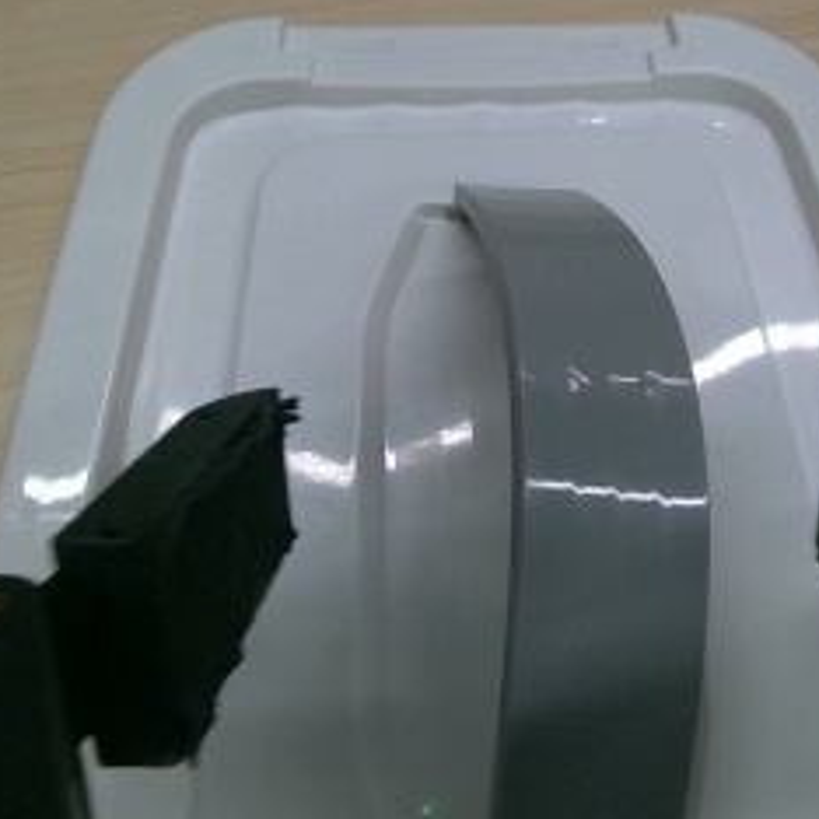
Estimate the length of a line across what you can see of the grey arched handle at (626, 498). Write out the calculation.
Real size: about 2.4 cm
Endpoints: (516, 505), (704, 494)
Apparent size = sqrt((704 - 516)^2 + (505 - 494)^2) = 188 px
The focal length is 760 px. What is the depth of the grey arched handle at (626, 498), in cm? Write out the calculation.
Distance from the camera = focal length * real size / apparent size = 760 * 2.4 / 188 = 9.7 cm
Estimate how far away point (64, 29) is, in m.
0.191
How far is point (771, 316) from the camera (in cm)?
15.5
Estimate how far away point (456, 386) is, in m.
0.144
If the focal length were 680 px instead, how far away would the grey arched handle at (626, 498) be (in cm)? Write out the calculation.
Distance from the camera = focal length * real size / apparent size = 680 * 2.4 / 188 = 8.7 cm
